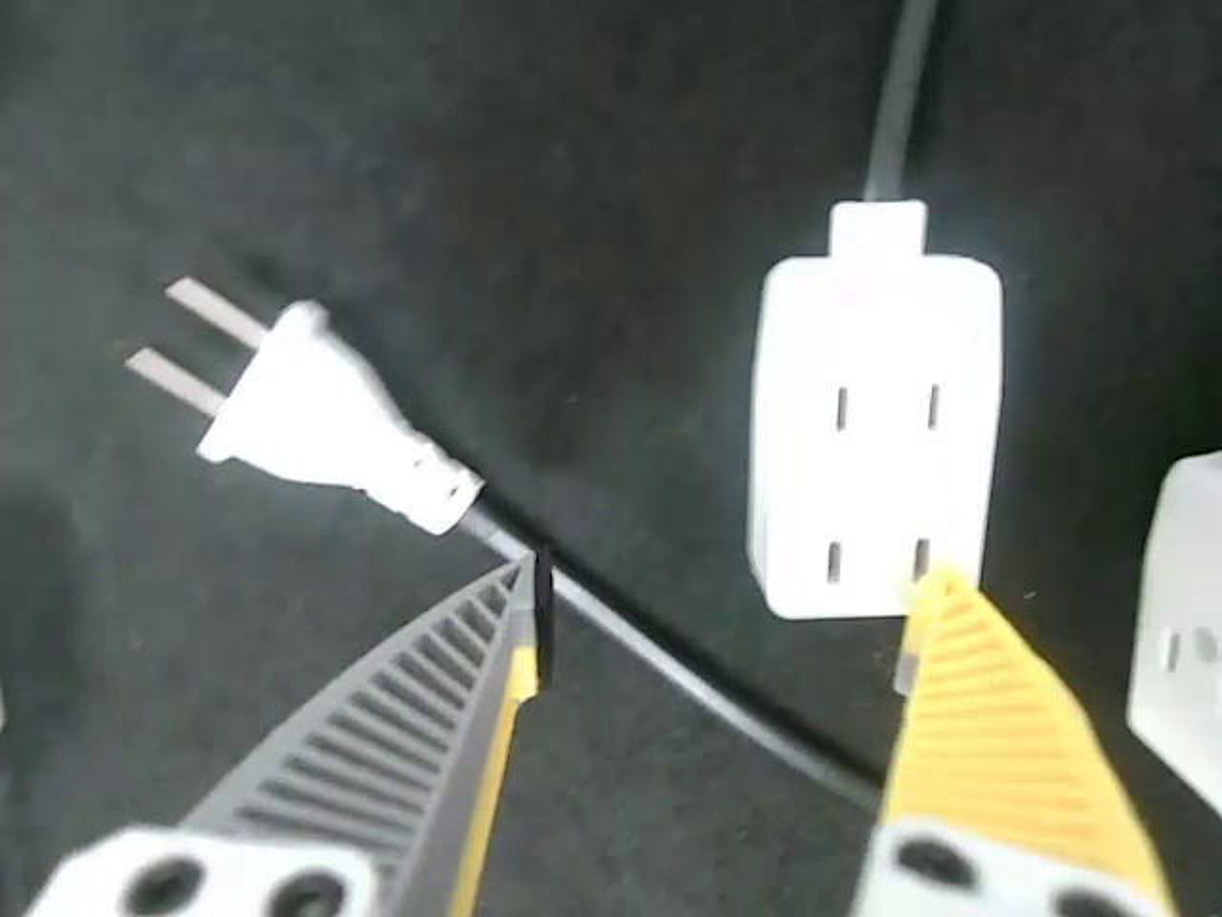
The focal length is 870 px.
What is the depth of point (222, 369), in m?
0.134
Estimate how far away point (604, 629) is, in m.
0.144
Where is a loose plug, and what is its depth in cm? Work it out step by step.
Pixel: (306, 415)
Edges: (286, 477), (333, 332)
Apparent size = sqrt((333 - 286)^2 + (477 - 332)^2) = 152 px
Physical size: about 2.3 cm
Depth = focal length * physical size / apparent size = 870 * 2.3 / 152 = 13.2 cm
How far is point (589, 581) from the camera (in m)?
0.142
